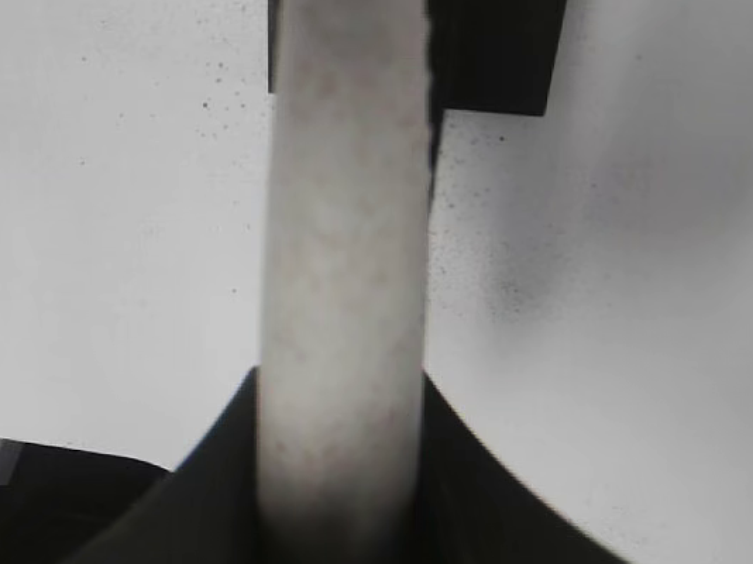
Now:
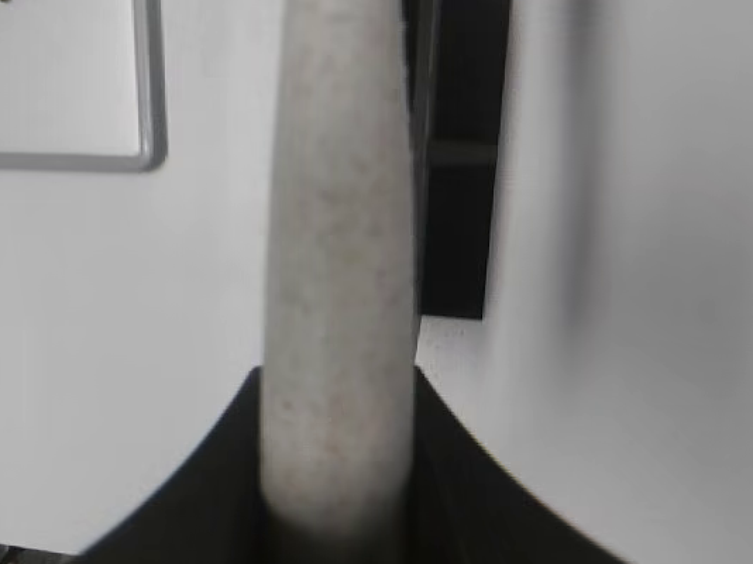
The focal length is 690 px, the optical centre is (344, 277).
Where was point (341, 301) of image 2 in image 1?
moved
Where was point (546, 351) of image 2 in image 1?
[640, 165]
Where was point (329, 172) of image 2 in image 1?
moved
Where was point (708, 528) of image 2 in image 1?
out of view
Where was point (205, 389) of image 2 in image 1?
[82, 222]
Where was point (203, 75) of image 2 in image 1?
out of view
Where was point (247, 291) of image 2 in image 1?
[125, 59]
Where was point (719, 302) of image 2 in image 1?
out of view
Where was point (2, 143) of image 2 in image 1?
out of view
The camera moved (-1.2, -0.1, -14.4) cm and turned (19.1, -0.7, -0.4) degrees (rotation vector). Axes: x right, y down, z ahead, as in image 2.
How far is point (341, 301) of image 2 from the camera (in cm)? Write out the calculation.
Same point in image 1: it moved, so can't triangulate
Depth: about 8.4 cm
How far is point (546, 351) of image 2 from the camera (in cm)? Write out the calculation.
Same point in image 1: (640, 165)
Lens distortion: small
Corrected for the turn = (640, 165) rotated by (-19.1, 0.7, 0.4) degrees = (651, 399)
Parallax in x = 651 - 546 = 105 px
Pixels from centre = 651 - 344 = 307 px
Depth = (focal length * move right - pixels from centre * move ahead) / parallax = (690 * (-1.2) - 307 * (-14.4)) / 105 = (-828 - (-4420.8)) / 105 = 3592.8 / 105 = 34.2 cm
